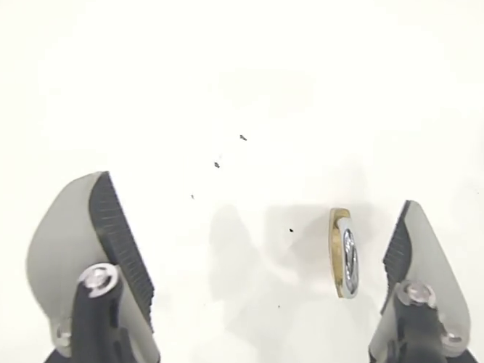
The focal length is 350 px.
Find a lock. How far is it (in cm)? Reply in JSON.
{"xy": [342, 250], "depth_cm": 18.1}
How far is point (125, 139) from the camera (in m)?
0.23
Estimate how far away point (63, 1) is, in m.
0.24
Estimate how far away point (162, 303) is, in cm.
22.9
